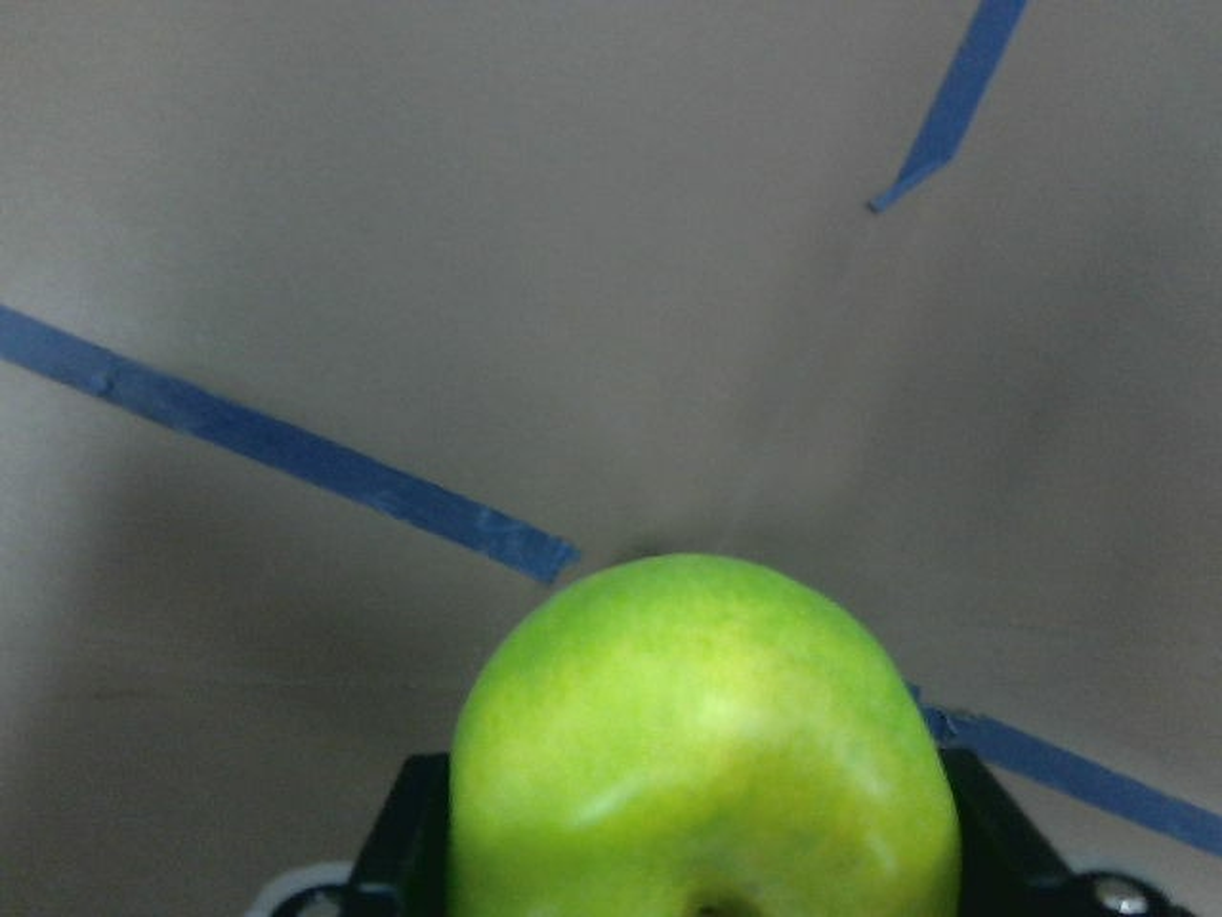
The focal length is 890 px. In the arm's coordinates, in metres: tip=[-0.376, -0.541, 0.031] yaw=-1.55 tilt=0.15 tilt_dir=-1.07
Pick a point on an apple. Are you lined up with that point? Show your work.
Apple: pixel (690, 740)
Spot straight below the gripper: (684, 779)
Offset right in the image ~ -0.007 m
Offset up in the image ~ 0.022 m
Image right, in the arm's axes = (cos(yaw), sin(yaw)) = (cos(-1.55), sin(-1.55)) = (0.021, -1.000)
Image up, in the arm's axes = (-sin(yaw), cos(yaw)) = (1.000, 0.021)
Move = offset right * image right + offset up * image up = -0.007 * (0.021, -1.000) + 0.022 * (1.000, 0.021) = (0.022, 0.007) m
Target = tip + move = (-0.376, -0.541) + (0.022, 0.007) = (-0.354, -0.534) m
Distance to move = sqrt(0.022**2 + 0.007**2) = 0.023 m
Lined up (within 0.02 m)? 0.023 >= 0.02, so no
